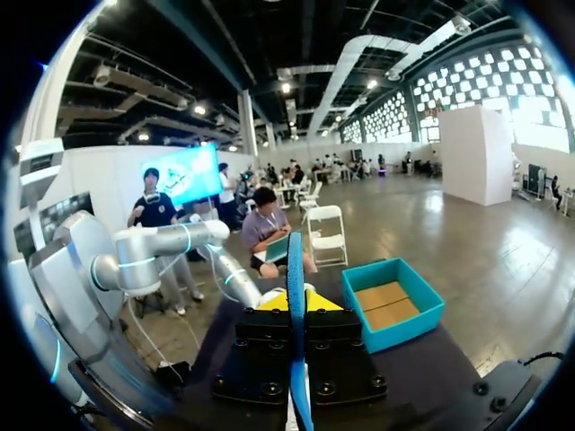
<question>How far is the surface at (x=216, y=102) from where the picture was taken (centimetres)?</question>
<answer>Maybe 509.0 cm.</answer>
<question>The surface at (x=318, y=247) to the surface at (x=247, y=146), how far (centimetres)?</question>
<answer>Best guess: 552.5 cm.</answer>
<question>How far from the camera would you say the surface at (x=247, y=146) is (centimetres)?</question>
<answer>Roughly 627.7 cm from the viewpoint.</answer>
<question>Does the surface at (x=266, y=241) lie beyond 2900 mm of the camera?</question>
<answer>No</answer>
